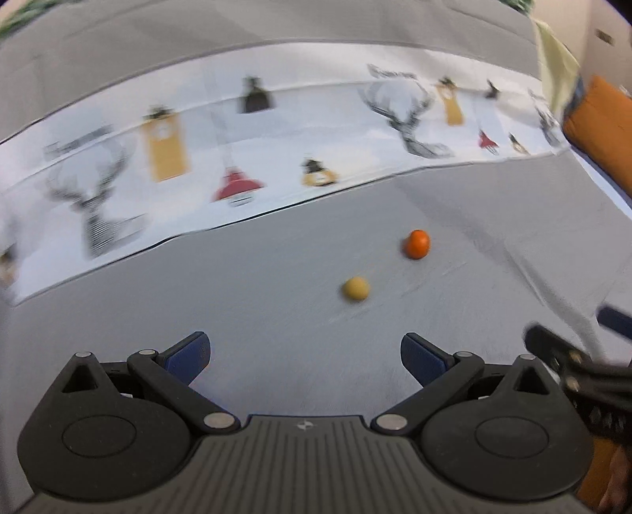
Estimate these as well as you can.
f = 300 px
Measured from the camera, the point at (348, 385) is 26.8 centimeters away.
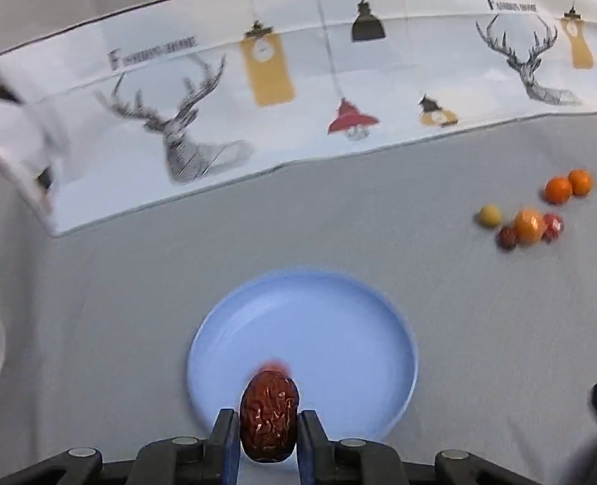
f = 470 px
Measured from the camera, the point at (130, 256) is 52.6 centimeters away.
